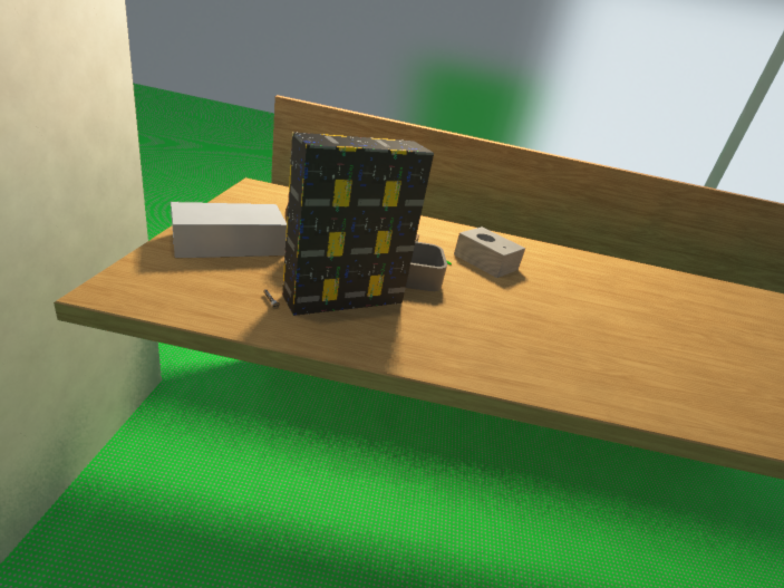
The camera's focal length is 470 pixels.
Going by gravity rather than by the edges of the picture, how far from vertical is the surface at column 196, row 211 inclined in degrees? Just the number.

90

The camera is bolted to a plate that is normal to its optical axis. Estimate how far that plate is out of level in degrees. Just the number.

61

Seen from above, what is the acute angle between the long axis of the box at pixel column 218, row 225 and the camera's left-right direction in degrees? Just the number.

23

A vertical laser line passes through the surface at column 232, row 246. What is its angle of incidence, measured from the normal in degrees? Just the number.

90

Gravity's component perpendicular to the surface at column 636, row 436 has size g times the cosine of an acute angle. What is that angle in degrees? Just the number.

89

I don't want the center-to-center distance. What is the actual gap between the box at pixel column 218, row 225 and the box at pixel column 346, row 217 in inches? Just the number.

4.9

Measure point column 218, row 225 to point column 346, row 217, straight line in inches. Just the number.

9.6

